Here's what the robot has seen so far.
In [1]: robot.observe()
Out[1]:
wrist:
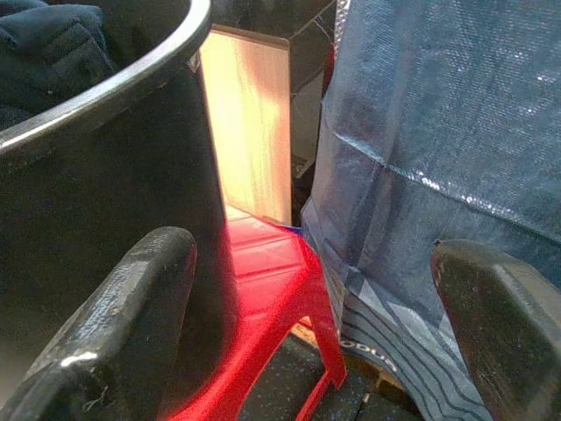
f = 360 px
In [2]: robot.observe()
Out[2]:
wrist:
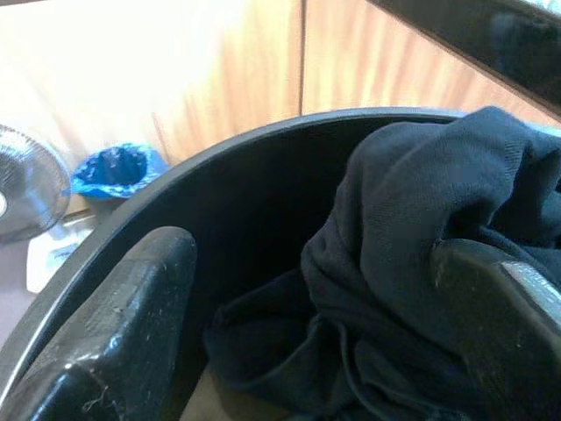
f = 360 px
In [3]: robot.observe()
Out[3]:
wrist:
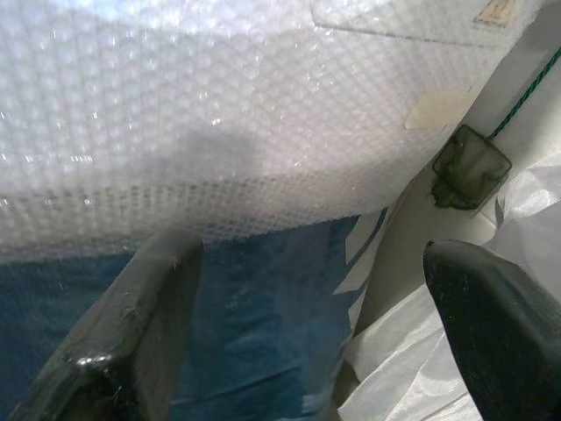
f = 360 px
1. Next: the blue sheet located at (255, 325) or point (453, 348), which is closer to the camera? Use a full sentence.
Between the blue sheet located at (255, 325) and point (453, 348), the one more in the foreground is point (453, 348).
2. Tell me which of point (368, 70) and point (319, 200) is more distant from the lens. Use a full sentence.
As for point (368, 70) and point (319, 200), the farther away is point (319, 200).
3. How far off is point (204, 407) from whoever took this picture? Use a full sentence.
The camera sees point (204, 407) at a depth of 38.1 cm.
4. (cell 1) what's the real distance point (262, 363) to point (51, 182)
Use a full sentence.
Measured point to point, point (262, 363) and point (51, 182) are 30.2 cm apart.
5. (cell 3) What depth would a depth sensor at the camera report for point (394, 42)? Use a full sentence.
Point (394, 42) sits 22.3 cm from the camera.
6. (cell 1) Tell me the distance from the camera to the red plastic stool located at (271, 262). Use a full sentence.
The range from the camera to the red plastic stool located at (271, 262) is 39.5 cm.
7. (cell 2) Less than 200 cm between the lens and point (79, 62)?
Yes.
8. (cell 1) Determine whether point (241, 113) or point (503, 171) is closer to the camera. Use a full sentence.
In the depth comparison of point (241, 113) and point (503, 171), the closer one is point (503, 171).
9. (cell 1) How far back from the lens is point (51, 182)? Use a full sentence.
Point (51, 182) is at a depth of 12.8 cm.
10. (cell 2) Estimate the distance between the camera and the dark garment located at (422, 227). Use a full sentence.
Along the camera's viewing axis, the dark garment located at (422, 227) is 9.8 cm out.
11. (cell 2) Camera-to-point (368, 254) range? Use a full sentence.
Looking through the camera, point (368, 254) is about 11.6 cm away.
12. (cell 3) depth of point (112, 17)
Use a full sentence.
The camera sees point (112, 17) at a depth of 15.0 cm.
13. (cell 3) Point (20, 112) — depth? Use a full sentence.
In camera coordinates, point (20, 112) has a depth of 15.9 cm.
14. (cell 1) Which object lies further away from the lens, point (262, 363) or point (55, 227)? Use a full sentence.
Measured from the camera, the farther of point (262, 363) and point (55, 227) is point (262, 363).
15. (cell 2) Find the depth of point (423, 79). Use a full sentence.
The depth at point (423, 79) is 64.9 cm.
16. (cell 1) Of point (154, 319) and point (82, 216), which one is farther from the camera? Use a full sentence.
Of point (82, 216) and point (154, 319), the more distant from the viewpoint is point (82, 216).
